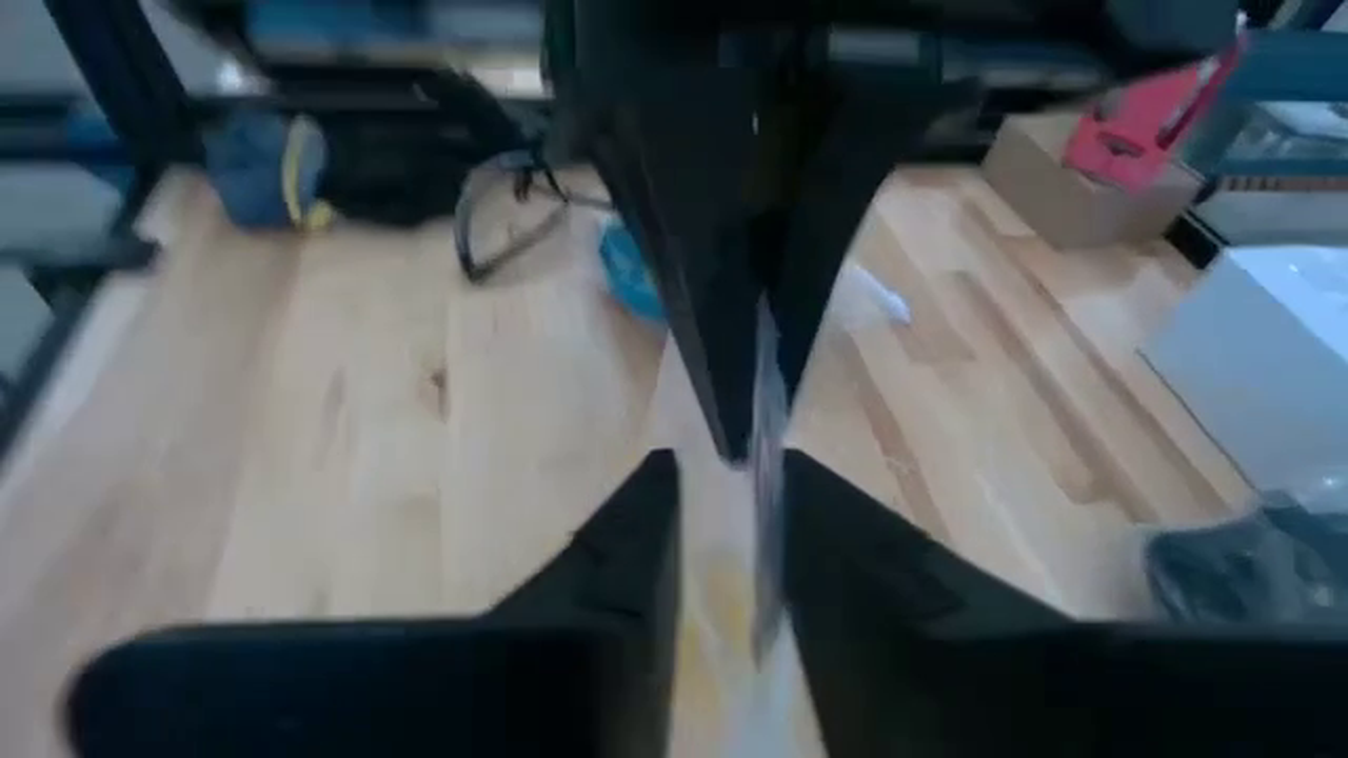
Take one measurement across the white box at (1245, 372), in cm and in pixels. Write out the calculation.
Actual size ≈ 12.3 cm
Edge pixels: (1245, 249), (1245, 474)
Size in pixels = 474 - 249 = 225 px
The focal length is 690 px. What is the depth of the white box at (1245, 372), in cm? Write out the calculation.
Distance from the camera = focal length × actual size / size in pixels = 690 × 12.3 / 225 = 37.7 cm
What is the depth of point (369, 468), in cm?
31.5
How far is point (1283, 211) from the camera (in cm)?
217.8
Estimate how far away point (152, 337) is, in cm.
35.2
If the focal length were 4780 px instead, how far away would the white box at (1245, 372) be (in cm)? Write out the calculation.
Distance from the camera = focal length × actual size / size in pixels = 4780 × 12.3 / 225 = 261.3 cm
